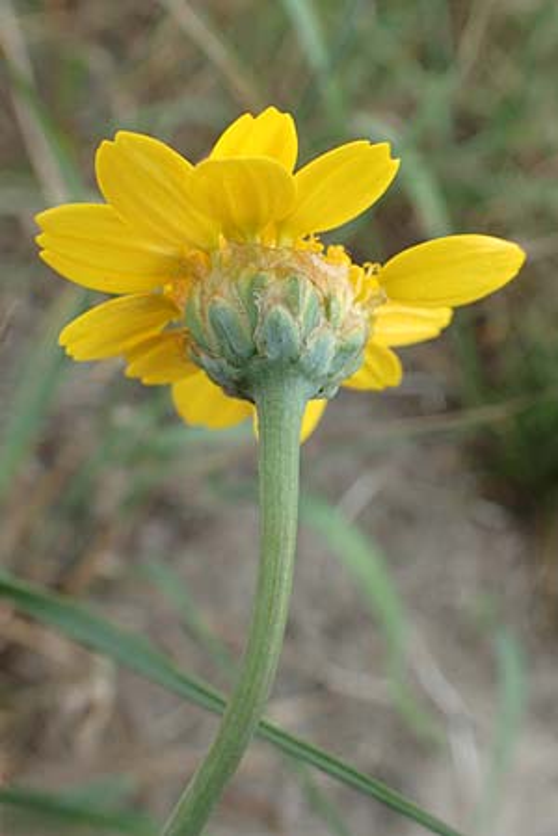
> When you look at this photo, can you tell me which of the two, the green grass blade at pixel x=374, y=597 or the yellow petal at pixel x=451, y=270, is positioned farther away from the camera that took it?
The green grass blade
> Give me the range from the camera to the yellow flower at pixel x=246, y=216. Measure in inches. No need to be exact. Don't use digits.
Six inches
